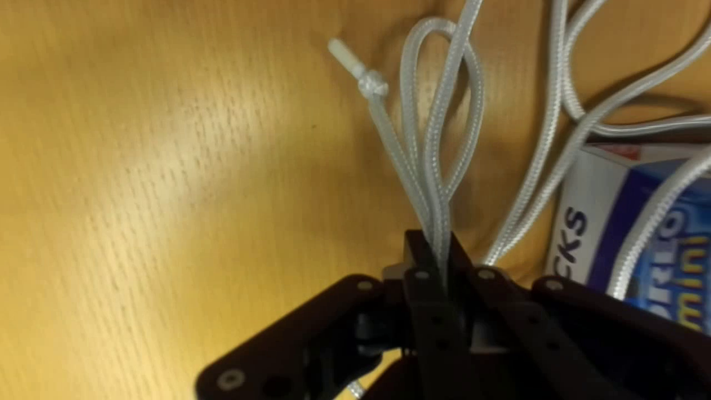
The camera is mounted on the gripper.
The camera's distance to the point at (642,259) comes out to 16.1 cm.
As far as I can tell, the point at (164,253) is 19.9 cm from the camera.
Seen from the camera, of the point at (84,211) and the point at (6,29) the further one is the point at (84,211).
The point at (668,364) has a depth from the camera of 9.4 cm.
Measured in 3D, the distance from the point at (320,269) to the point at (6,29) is 16.6 cm.
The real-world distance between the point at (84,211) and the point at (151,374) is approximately 9.6 cm.
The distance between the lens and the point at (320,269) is 21.3 cm.
